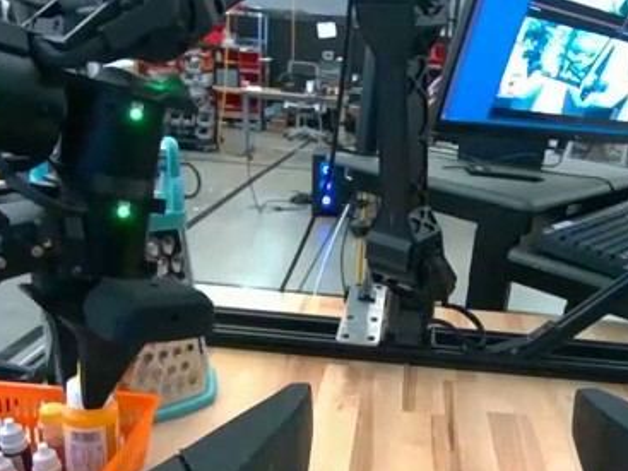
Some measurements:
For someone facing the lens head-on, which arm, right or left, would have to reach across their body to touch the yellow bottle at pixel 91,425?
left
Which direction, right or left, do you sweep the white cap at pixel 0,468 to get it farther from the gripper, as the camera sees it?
left
